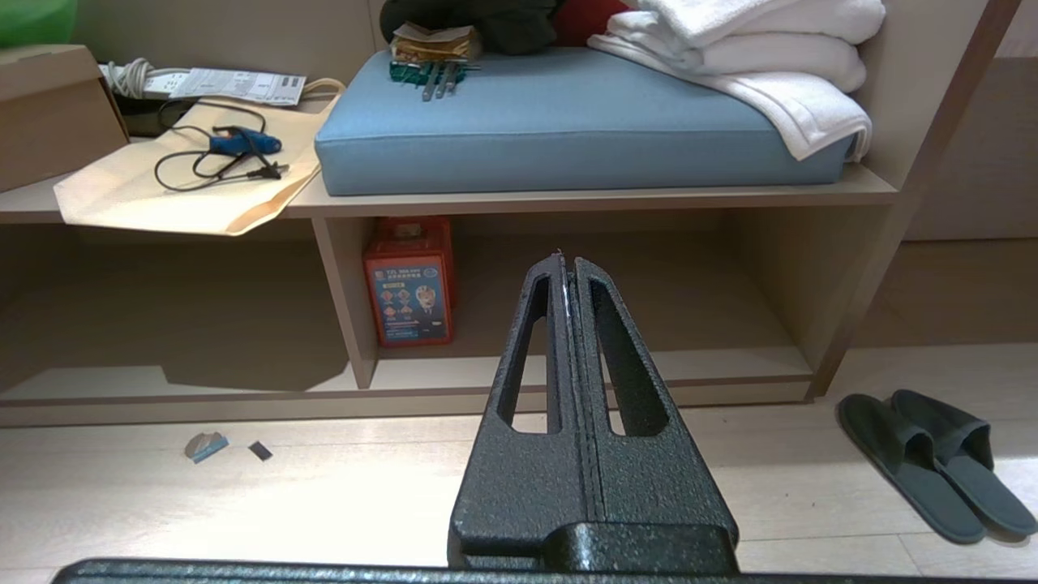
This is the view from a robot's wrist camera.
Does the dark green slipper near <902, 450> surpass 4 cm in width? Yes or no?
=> yes
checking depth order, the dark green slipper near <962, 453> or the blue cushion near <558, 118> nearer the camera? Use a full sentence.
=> Comparing how far the dark green slipper near <962, 453> and the blue cushion near <558, 118> are from the camera, the nearer is the blue cushion.
